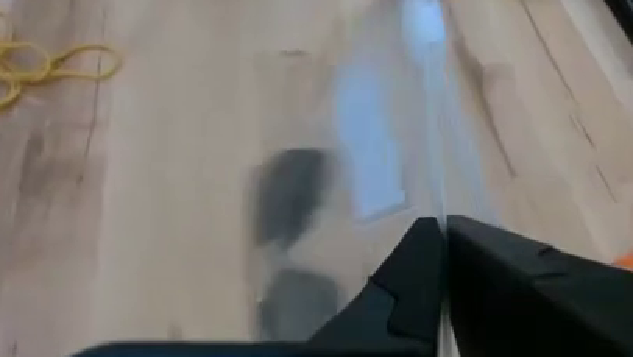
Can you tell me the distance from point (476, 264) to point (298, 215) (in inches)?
9.50

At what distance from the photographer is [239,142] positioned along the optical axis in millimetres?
342

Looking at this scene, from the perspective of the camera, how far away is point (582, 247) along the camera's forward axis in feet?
1.06

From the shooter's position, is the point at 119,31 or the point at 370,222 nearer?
the point at 370,222

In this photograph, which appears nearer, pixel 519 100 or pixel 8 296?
pixel 8 296

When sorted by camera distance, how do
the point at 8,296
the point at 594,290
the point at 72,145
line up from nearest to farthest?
1. the point at 594,290
2. the point at 8,296
3. the point at 72,145

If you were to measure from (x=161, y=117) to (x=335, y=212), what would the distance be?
13.2cm

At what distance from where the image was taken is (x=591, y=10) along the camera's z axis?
1.511 ft

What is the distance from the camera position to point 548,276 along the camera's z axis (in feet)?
0.21

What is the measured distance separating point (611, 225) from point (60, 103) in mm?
381

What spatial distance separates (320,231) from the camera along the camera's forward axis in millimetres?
315

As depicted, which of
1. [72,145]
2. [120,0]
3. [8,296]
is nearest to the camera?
[8,296]

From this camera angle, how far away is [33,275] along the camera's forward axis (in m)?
0.29

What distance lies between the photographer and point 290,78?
37.5 centimetres

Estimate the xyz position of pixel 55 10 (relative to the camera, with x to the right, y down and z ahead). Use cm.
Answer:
(-18.7, -12.3, 38.7)

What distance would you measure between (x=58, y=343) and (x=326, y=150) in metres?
0.18

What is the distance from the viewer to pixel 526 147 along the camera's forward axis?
0.36 m

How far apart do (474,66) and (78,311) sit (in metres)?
0.32

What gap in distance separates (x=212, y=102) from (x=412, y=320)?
0.31 meters

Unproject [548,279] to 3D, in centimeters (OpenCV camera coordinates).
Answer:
(3.0, 1.3, 6.2)

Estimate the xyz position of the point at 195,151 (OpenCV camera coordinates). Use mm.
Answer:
(-76, -17, 336)

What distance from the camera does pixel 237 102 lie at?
35.9 centimetres

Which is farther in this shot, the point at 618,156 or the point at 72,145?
the point at 618,156
